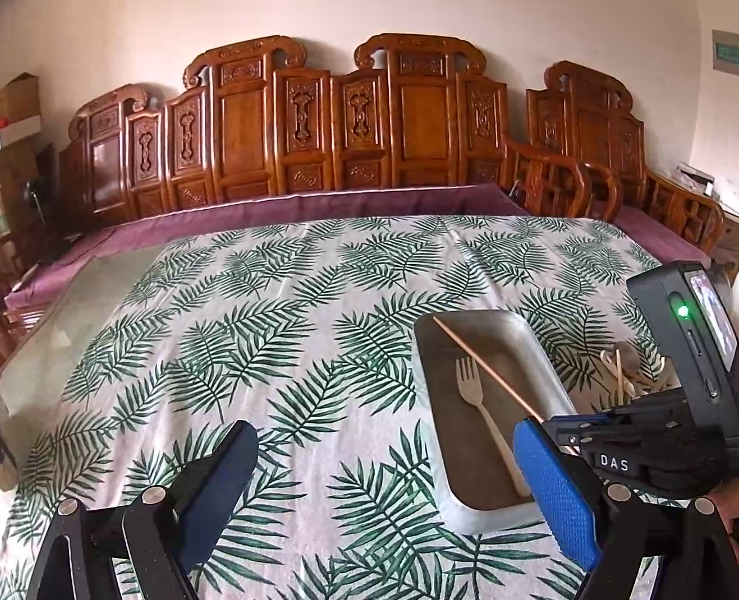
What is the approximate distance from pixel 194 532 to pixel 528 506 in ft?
0.66

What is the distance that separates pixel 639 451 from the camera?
0.377 ft

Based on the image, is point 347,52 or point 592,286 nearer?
point 592,286

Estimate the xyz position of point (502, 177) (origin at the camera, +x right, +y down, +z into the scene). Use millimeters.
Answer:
(527, -504, 1260)

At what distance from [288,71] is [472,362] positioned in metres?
1.29

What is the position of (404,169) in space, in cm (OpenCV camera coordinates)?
(13.1, -50.8, 126.5)

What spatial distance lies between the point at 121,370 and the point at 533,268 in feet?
2.08

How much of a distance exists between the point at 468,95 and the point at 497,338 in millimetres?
1201

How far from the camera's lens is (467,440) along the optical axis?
10.90 inches

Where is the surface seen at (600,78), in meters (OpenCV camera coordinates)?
(1.034, -1.060, 1.079)

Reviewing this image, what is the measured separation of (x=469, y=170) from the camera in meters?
1.27

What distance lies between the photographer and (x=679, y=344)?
100mm

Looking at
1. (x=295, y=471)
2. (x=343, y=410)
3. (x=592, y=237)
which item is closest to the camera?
(x=295, y=471)

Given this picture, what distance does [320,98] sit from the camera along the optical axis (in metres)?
1.16

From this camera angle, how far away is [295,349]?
1.263 feet

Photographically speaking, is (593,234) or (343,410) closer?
(343,410)

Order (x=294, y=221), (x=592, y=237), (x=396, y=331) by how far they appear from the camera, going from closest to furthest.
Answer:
(x=396, y=331) → (x=592, y=237) → (x=294, y=221)

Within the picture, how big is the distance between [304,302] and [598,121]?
1574mm

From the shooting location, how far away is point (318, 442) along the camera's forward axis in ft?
0.93

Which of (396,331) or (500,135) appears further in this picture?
(500,135)

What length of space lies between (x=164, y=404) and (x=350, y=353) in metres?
0.22

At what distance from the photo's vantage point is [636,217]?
1097 mm

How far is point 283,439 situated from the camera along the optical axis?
285mm
